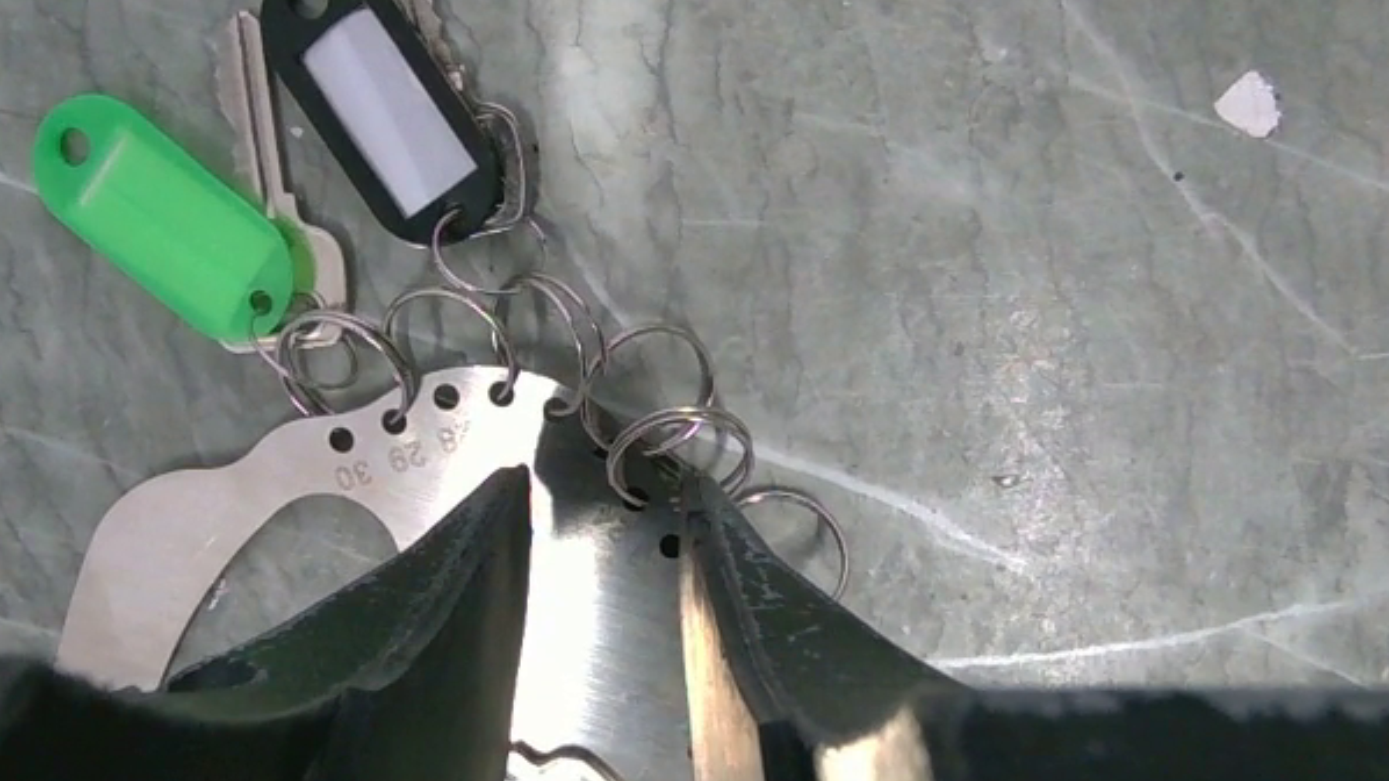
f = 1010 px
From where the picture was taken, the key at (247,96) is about 15.7 cm away.
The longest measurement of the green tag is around 4.7 cm.
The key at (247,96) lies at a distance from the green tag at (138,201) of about 2.4 cm.
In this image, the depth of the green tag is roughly 15.6 cm.
